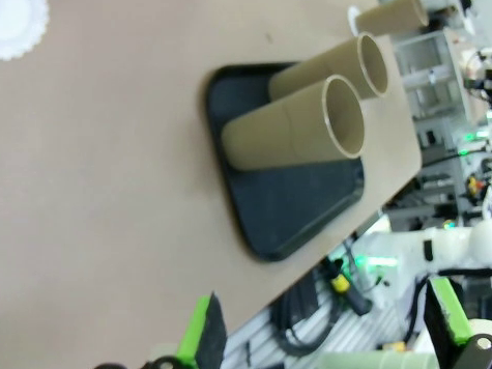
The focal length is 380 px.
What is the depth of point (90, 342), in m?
0.275
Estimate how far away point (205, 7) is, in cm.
46.4
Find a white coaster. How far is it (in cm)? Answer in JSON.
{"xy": [4, 15], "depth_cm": 25.2}
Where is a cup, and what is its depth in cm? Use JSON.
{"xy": [315, 125], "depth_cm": 35.3}
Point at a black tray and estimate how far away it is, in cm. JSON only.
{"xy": [283, 204], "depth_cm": 52.0}
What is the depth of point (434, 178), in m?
2.415
